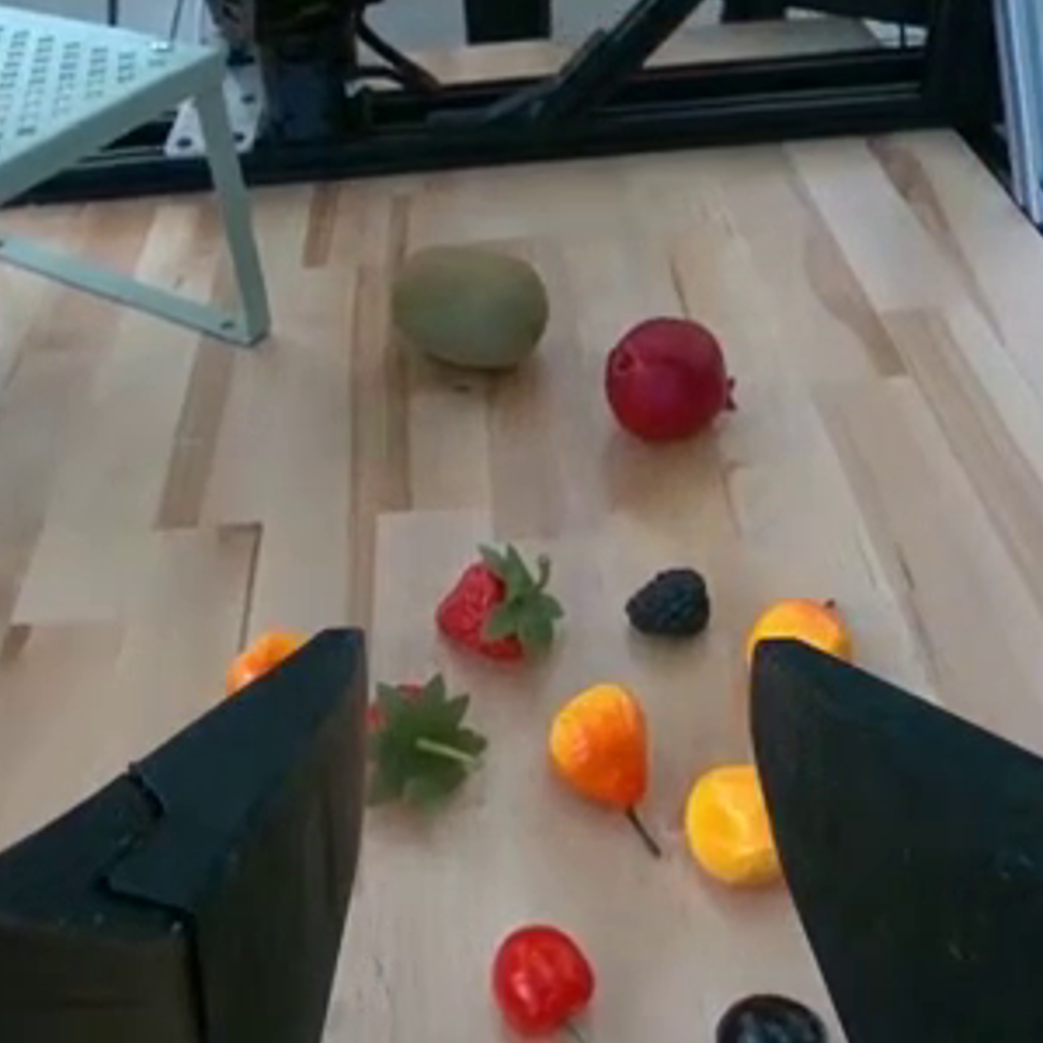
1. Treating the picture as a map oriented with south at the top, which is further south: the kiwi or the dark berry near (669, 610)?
The kiwi.
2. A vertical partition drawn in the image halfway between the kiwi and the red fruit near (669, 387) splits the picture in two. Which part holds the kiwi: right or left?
Left.
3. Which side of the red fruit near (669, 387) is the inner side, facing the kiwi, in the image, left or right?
Left.
